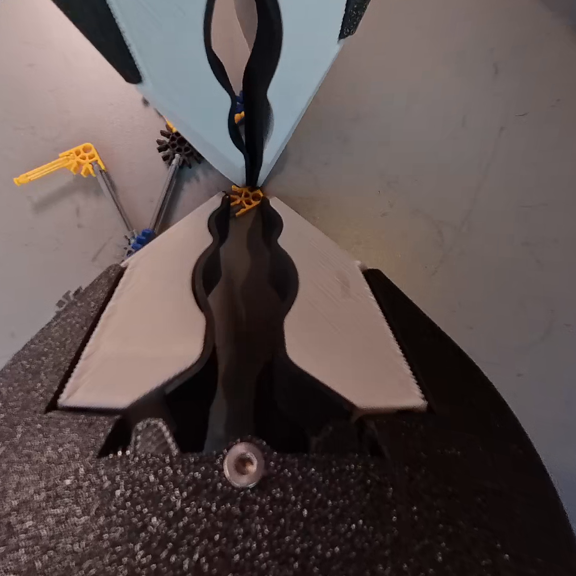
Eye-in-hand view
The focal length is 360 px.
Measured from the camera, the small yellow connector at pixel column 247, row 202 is 6 inches away.
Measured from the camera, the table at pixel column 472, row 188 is 6 inches away.
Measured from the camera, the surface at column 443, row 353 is 3 inches away.
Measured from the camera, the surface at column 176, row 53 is 3 inches away.
